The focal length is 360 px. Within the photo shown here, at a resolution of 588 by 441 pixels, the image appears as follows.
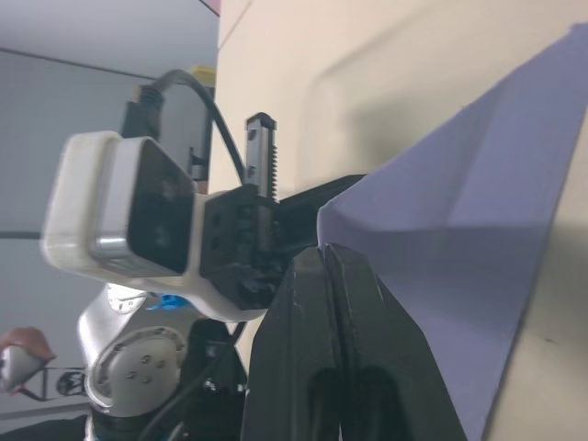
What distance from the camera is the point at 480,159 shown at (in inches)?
4.55

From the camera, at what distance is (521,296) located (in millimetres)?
109

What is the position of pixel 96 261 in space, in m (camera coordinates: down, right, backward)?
(0.013, -0.062, -0.111)

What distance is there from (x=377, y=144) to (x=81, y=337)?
23.2cm

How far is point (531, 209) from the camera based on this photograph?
10.7 cm

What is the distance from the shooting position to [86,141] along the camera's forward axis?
0.394 ft

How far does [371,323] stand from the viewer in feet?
0.205

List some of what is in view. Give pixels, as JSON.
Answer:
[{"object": "paper", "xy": [458, 230]}]

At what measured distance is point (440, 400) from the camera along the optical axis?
0.055 metres

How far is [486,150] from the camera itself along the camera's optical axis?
11.5 centimetres

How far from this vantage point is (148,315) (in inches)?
9.14

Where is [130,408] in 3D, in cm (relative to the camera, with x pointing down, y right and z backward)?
(12.9, -11.1, -24.2)

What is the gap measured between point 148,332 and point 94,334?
37mm

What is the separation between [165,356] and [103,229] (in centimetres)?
16.6

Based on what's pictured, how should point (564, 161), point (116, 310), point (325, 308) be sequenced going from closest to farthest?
point (325, 308) < point (564, 161) < point (116, 310)

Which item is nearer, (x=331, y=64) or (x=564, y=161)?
(x=564, y=161)

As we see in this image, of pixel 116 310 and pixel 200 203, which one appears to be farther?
pixel 116 310

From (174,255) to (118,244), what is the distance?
1.28 inches
